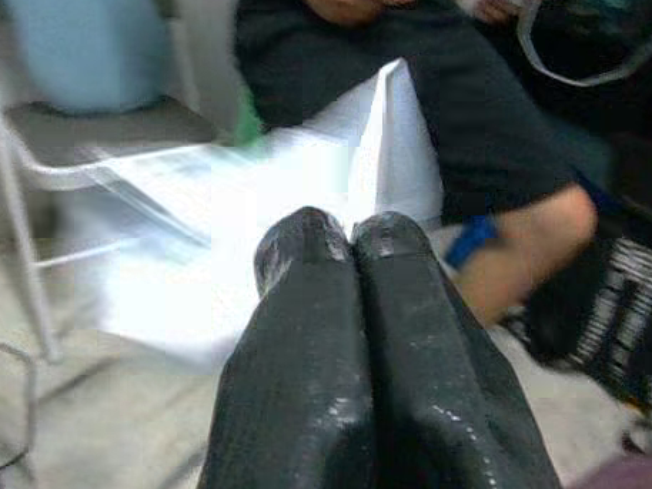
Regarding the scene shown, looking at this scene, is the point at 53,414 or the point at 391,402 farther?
the point at 53,414

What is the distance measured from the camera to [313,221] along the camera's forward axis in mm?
90

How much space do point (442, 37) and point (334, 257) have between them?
78.3 cm

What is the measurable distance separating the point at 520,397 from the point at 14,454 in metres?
1.030

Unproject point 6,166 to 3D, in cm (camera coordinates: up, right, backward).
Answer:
(13.7, -56.3, -99.2)

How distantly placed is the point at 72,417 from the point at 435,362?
1.041m

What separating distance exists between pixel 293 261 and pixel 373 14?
2.314 ft

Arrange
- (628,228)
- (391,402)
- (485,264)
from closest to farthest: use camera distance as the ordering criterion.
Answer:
(391,402) → (485,264) → (628,228)

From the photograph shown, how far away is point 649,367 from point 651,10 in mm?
597

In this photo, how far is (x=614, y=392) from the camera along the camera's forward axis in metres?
1.104

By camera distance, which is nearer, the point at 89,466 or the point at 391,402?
the point at 391,402

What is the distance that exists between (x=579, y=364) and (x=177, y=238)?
44.11 inches

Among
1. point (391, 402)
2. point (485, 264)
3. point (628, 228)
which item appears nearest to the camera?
point (391, 402)

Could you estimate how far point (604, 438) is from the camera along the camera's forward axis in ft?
3.388

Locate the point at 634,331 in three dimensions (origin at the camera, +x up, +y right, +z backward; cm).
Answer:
(-15.0, 53.2, -103.7)

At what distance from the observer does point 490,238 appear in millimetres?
848

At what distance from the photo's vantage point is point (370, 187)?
0.397 feet

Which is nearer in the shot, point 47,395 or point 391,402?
point 391,402

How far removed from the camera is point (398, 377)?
0.203 feet

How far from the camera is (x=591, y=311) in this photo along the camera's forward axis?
1.068 meters

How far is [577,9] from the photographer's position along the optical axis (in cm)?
95.8

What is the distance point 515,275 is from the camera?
841 millimetres

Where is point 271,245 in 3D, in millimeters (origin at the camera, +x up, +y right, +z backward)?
(0, -8, -90)
